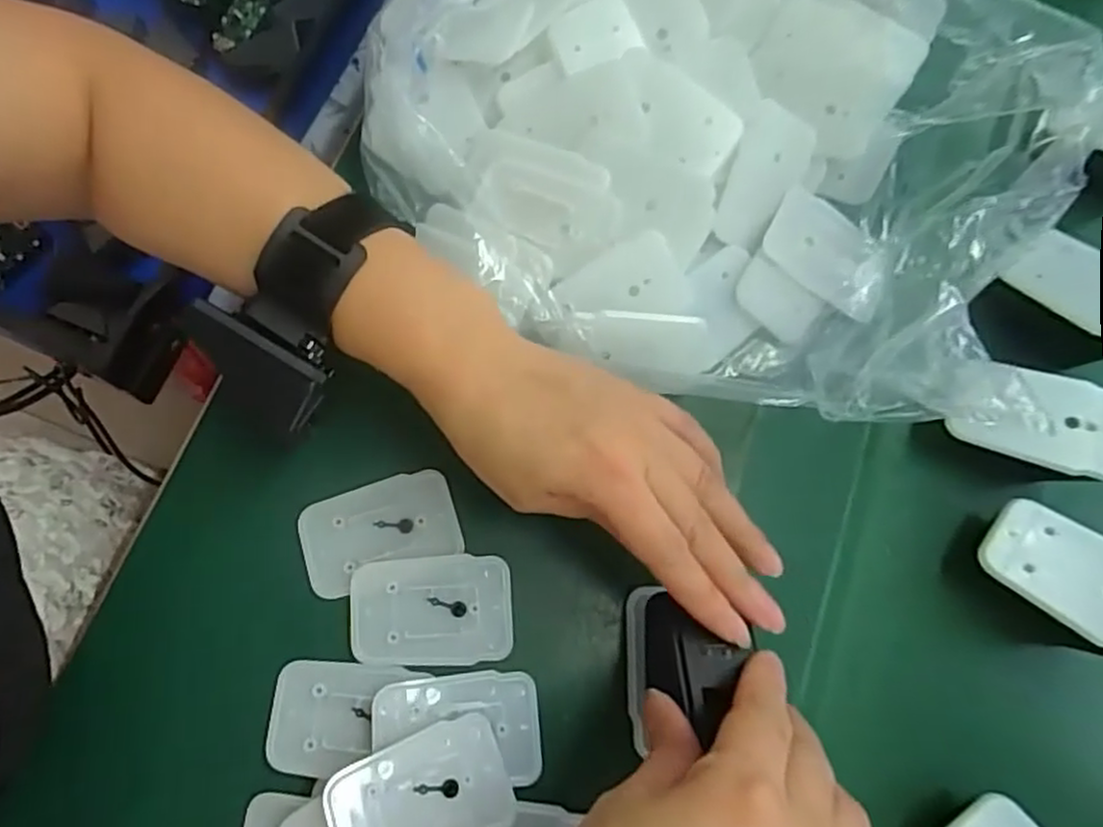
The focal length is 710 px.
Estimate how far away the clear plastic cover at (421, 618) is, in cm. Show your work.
Edge pixels: (349, 609), (512, 609)
Actual size ≈ 7.1 cm
Size in pixels = 512 - 349 = 163 px
Depth = focal length × actual size / size in pixels = 710 × 7.1 / 163 = 30.9 cm
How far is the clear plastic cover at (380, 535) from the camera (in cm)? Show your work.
Edge pixels: (303, 561), (454, 507)
Actual size ≈ 7.3 cm
Size in pixels = √((454 - 303)² + (561 - 507)²) = 160 px
Depth = focal length × actual size / size in pixels = 710 × 7.3 / 160 = 32.4 cm
